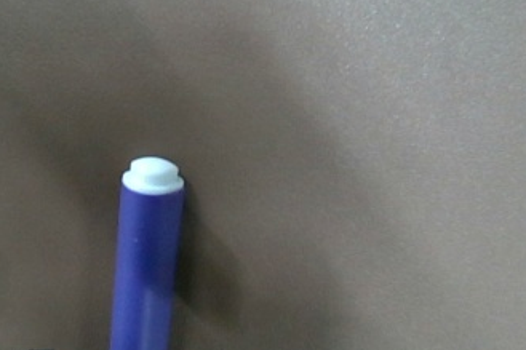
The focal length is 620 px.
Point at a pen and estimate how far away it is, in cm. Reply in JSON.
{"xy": [154, 184], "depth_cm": 15.0}
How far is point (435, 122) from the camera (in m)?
0.150
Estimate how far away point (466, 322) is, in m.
0.163
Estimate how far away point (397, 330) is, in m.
0.165
